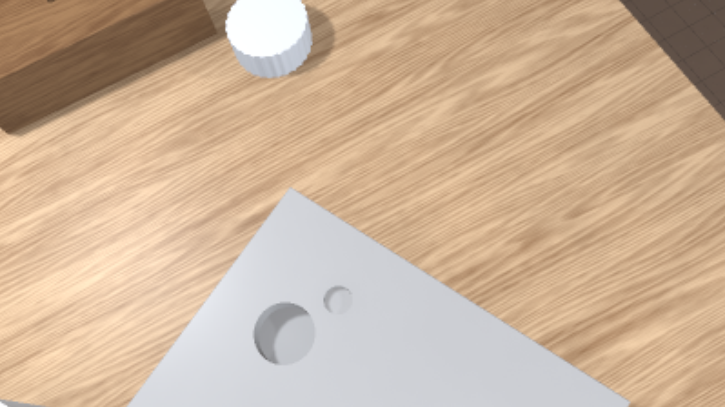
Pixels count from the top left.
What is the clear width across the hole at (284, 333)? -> approximately 3.3 centimetres
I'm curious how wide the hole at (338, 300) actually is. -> approximately 1.5 centimetres
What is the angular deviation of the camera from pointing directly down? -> approximately 21°
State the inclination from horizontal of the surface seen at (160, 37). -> approximately 90°
